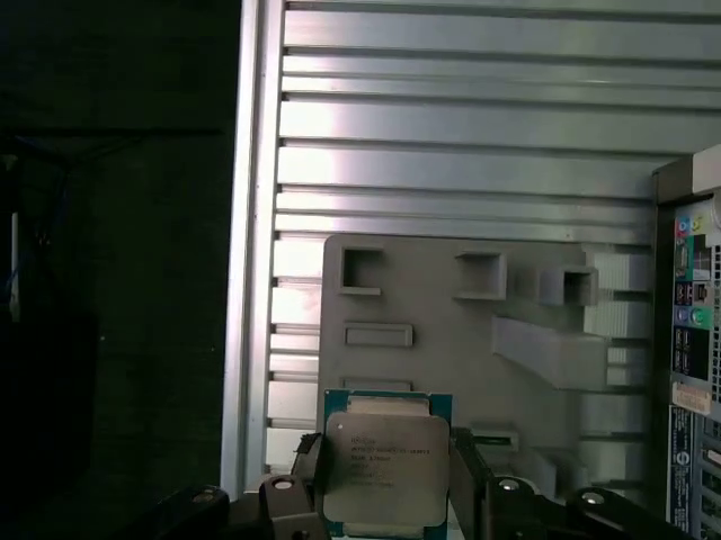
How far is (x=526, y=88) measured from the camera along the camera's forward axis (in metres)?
0.375

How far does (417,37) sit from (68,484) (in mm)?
1369

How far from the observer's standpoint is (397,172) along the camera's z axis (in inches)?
14.82

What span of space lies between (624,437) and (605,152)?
241 millimetres

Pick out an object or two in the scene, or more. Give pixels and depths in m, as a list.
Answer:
- cpu [386,464]: 0.153 m
- slatted aluminium worktop [451,134]: 0.376 m
- grey fixture [473,325]: 0.367 m

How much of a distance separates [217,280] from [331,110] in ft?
2.955

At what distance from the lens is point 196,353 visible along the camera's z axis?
119.2cm

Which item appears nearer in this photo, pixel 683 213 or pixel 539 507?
pixel 539 507

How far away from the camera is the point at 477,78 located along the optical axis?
1.234 ft

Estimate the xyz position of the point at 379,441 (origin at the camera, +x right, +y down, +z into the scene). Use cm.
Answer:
(0.7, 5.7, 15.3)

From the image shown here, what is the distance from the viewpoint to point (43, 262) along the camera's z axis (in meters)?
1.139

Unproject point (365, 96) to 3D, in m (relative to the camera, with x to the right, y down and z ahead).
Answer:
(0.005, -0.153, 0.379)

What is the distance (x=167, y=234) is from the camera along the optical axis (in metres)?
1.194

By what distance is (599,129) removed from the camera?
1.225ft

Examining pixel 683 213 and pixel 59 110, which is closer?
pixel 683 213

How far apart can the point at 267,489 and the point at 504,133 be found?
13.74 inches

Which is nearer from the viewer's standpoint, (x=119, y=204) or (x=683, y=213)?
(x=683, y=213)

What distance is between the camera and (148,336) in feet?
3.925
